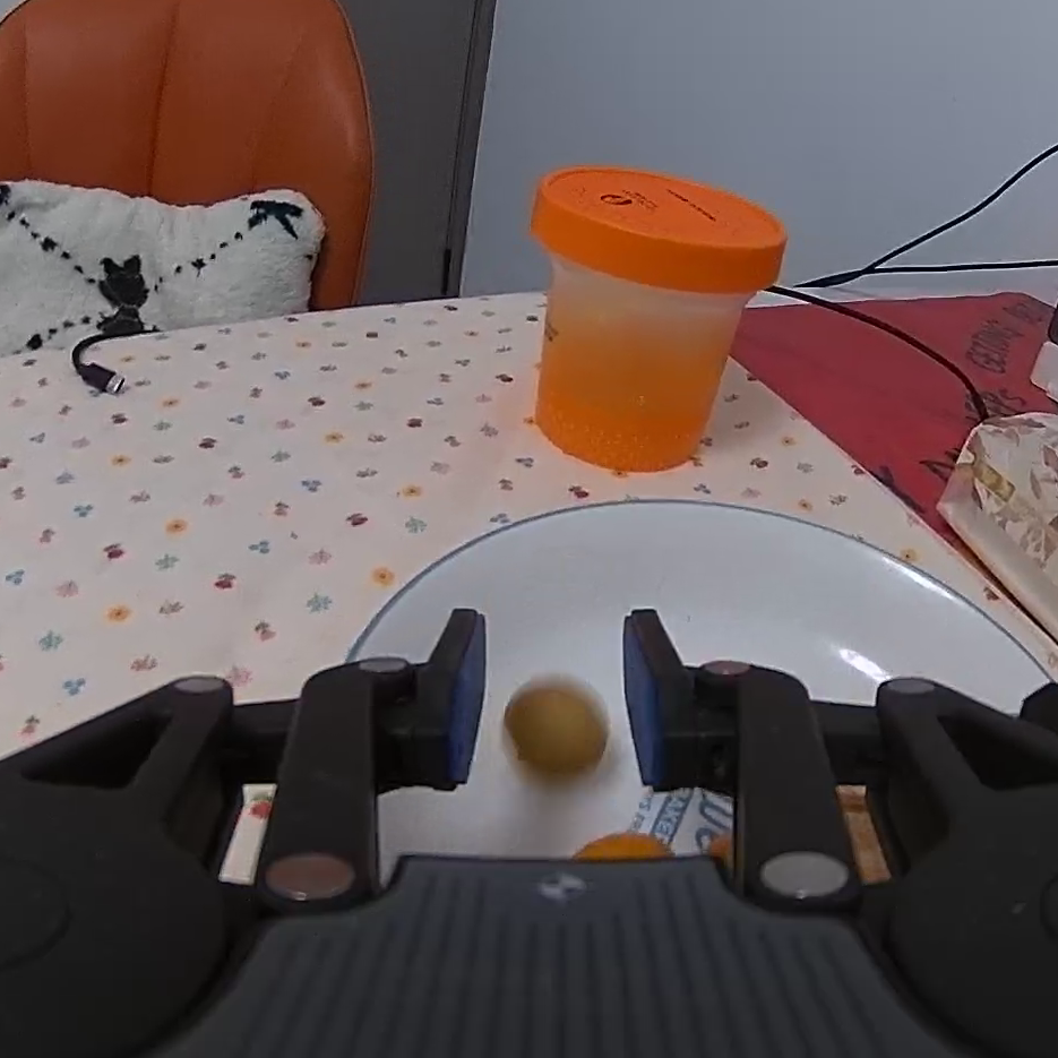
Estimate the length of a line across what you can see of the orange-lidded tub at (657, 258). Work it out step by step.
True span ≈ 12.7 cm
Edges: (598, 463), (672, 177)
Span in pixels = √((672 − 598)² + (463 − 177)²) = 295 px
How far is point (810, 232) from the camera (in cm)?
101.5
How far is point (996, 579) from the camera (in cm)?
32.7
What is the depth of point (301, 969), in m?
0.048
